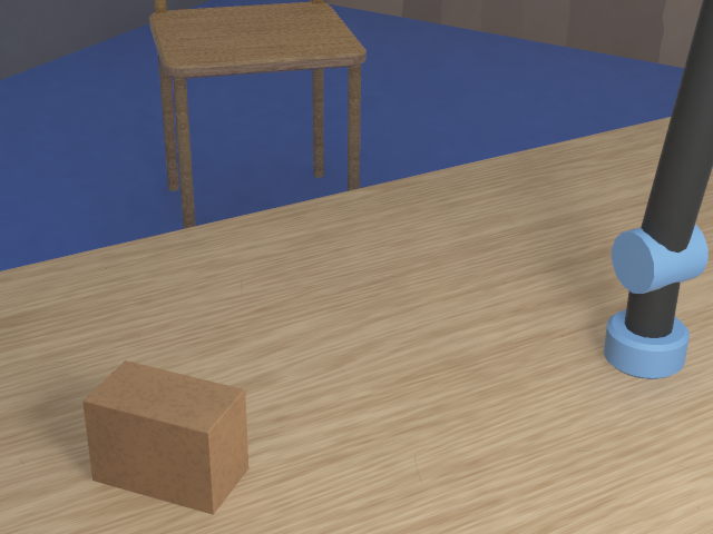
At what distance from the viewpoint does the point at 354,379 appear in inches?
39.30

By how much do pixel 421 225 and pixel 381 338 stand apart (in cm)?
23.7

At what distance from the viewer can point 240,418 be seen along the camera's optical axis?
33.69 inches

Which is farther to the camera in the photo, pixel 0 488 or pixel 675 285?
pixel 675 285

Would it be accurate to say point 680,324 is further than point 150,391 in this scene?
Yes

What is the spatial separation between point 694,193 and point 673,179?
0.021 m

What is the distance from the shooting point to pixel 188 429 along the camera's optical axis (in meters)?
0.813

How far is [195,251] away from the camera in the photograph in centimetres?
120.1

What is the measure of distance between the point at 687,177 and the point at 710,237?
35.3 cm

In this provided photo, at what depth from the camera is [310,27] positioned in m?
2.662

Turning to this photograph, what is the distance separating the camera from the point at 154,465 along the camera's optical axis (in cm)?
84.2

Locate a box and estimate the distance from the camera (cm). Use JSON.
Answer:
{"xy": [167, 435], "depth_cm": 82.3}

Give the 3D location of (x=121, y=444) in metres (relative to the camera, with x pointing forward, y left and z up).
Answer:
(0.845, 0.171, -0.129)

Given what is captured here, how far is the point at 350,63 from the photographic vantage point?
250.3 centimetres

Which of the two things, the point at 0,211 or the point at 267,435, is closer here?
the point at 267,435

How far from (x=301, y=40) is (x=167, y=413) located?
6.069 ft

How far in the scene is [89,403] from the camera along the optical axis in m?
0.839

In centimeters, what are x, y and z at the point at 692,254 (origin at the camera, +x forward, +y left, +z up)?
(96.2, -27.8, 1.1)
